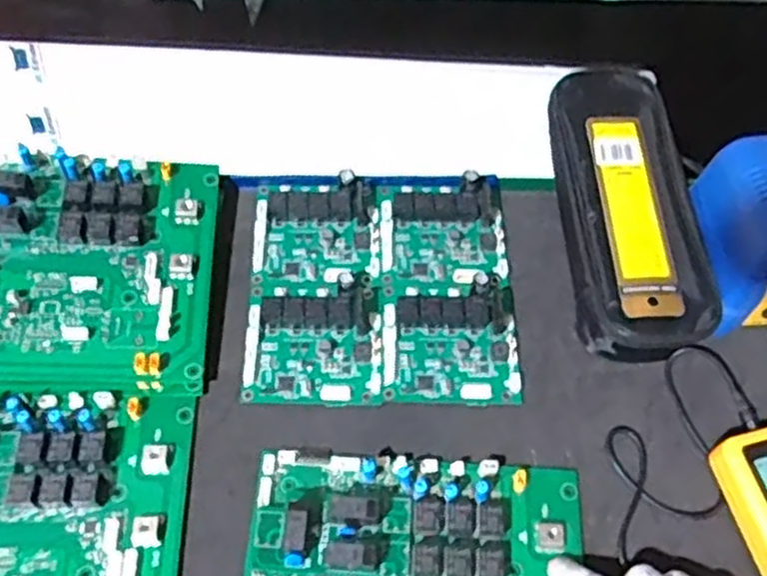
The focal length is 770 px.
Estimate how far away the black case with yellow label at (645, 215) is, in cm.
57.1
